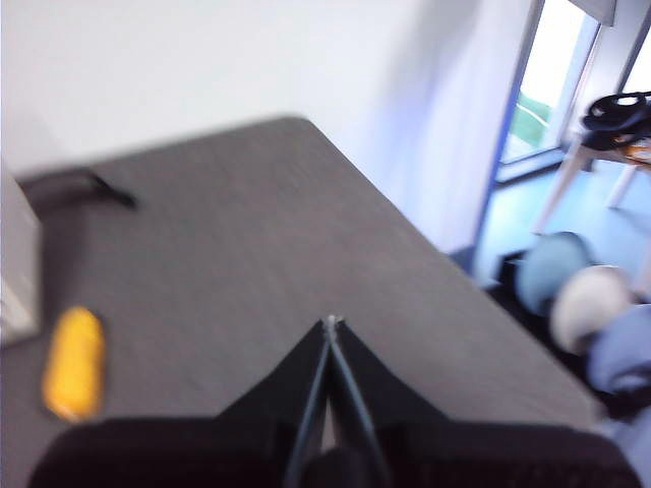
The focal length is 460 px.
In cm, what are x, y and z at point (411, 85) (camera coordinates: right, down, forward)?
(18.3, -36.9, 108.1)

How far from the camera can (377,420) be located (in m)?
0.079

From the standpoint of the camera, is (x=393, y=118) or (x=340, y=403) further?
(x=393, y=118)

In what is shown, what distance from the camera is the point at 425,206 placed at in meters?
1.410

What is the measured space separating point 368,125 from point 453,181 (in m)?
0.418

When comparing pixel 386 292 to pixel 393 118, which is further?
pixel 393 118

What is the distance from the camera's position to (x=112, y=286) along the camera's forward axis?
0.611 m

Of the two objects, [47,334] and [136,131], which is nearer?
[47,334]

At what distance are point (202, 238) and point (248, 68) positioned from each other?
0.383 meters

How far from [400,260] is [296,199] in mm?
213

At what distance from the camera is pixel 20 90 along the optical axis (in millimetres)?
729

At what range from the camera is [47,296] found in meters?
0.594

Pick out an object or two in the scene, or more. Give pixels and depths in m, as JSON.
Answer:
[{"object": "corn", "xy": [74, 362], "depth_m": 0.478}]

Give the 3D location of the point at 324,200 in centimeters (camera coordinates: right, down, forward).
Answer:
(-1.5, -7.0, 76.4)

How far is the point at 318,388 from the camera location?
99 millimetres

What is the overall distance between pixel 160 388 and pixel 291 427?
0.484m

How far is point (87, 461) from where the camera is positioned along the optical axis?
0.052 m

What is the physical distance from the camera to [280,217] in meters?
0.728
